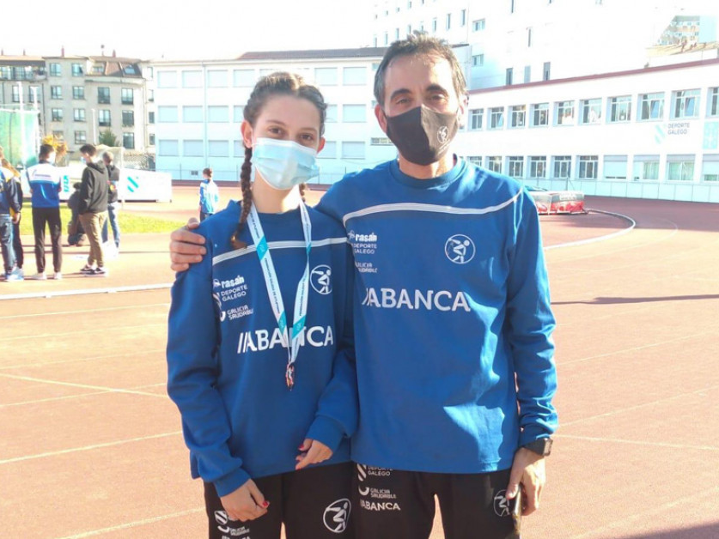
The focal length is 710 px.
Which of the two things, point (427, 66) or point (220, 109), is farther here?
point (220, 109)

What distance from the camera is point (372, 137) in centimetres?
6931

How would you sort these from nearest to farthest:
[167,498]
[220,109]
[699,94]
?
[167,498] < [699,94] < [220,109]

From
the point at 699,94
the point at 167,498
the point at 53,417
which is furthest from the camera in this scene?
the point at 699,94

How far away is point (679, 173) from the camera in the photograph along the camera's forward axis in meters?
45.4

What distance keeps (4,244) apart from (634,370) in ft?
33.3

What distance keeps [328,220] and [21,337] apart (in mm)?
7028

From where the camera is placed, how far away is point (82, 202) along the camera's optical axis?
1245 cm

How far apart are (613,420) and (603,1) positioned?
5919 centimetres

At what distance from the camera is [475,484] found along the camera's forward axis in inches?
93.4

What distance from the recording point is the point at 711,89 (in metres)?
42.7

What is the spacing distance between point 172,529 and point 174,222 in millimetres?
20830

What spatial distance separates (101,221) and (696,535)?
37.1ft

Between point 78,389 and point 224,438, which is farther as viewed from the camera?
point 78,389

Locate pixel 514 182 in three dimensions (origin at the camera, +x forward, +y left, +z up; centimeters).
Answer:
(251, -55, 31)

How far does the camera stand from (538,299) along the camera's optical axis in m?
2.43

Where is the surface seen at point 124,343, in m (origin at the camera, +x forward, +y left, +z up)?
(8.22, 2.70, -0.86)

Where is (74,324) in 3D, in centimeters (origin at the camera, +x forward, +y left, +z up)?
(917, 366, -70)

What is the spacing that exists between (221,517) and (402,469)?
65cm

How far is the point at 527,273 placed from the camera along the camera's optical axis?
2.43m

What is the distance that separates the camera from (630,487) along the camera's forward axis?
15.1 ft

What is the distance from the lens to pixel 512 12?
6488 centimetres

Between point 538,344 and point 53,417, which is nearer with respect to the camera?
point 538,344
